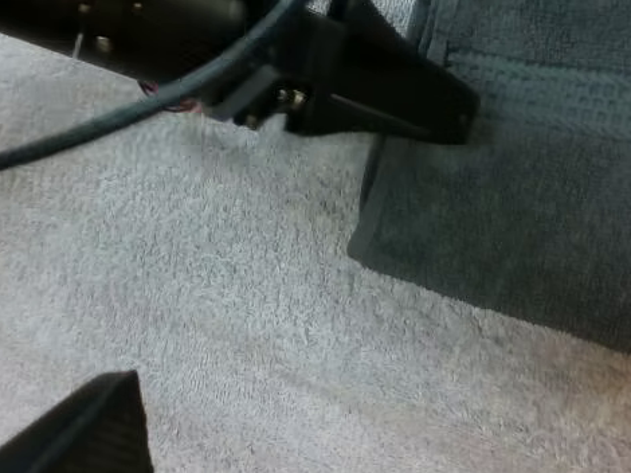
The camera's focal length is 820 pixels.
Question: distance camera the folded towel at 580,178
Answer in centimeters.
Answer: 34.5 cm.

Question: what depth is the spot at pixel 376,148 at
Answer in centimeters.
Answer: 38.8 cm.

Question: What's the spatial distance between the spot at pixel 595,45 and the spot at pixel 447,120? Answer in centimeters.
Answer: 7.4 cm.

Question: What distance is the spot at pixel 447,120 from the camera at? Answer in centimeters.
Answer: 34.4 cm.

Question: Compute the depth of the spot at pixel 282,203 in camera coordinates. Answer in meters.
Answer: 0.406 m.

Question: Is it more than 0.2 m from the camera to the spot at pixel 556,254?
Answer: Yes.

